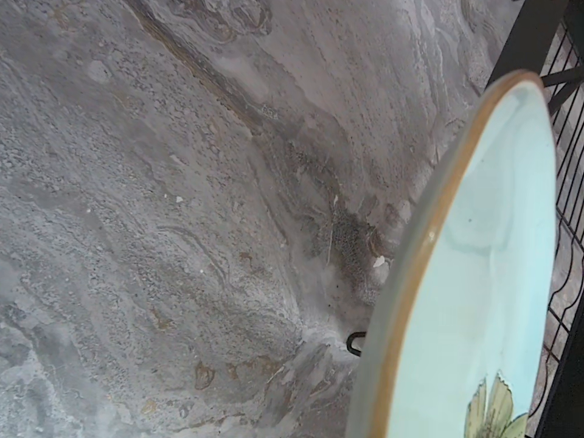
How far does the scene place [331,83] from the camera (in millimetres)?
309

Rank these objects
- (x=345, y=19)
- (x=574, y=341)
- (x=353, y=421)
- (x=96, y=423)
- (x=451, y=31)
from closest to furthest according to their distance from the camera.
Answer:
1. (x=353, y=421)
2. (x=96, y=423)
3. (x=345, y=19)
4. (x=451, y=31)
5. (x=574, y=341)

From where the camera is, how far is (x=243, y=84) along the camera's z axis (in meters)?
0.277

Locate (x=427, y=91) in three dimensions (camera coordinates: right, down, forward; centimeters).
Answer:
(11.9, -10.1, 35.6)

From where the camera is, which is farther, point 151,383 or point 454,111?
point 454,111

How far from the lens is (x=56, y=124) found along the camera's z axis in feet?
0.755

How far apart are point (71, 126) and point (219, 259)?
0.326 ft

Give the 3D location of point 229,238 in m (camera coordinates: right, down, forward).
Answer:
(-0.038, 0.013, 0.268)

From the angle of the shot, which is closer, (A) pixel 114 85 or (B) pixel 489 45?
(A) pixel 114 85

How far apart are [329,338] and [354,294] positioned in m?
0.038

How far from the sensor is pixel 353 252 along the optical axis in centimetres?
31.5

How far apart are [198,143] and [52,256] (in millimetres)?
96

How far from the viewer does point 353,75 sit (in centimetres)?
31.8

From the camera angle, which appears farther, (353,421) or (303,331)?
(303,331)

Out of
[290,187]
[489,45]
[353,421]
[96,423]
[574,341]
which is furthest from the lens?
[574,341]

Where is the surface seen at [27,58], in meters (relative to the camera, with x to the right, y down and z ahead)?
(-0.124, -0.069, 0.227)

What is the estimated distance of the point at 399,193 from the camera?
33.8 cm

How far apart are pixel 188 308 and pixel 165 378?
0.133 feet

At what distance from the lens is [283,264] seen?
286 millimetres

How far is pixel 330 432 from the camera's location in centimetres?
29.9

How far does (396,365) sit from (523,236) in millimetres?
117

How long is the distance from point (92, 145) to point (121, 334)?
96mm

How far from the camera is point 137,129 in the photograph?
24.7 cm
